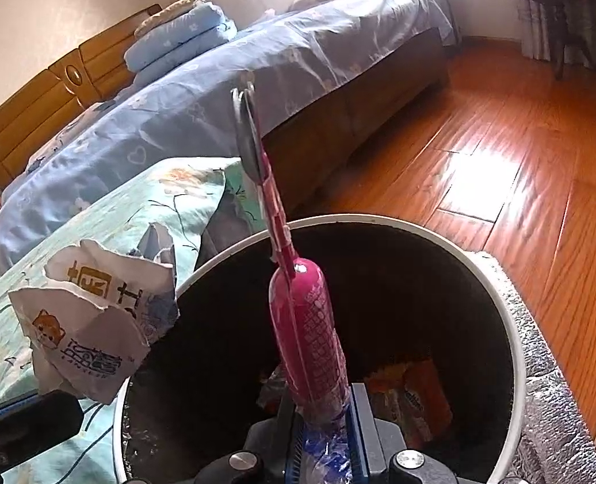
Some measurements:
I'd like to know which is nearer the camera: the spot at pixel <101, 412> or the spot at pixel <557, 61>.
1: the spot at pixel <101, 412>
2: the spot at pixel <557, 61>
1: the spot at pixel <101, 412>
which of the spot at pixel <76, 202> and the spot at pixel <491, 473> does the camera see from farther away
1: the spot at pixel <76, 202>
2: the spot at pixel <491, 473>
1: the spot at pixel <76, 202>
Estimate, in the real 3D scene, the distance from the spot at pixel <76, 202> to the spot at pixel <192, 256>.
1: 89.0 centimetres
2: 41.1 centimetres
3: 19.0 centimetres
2: 41.1 centimetres
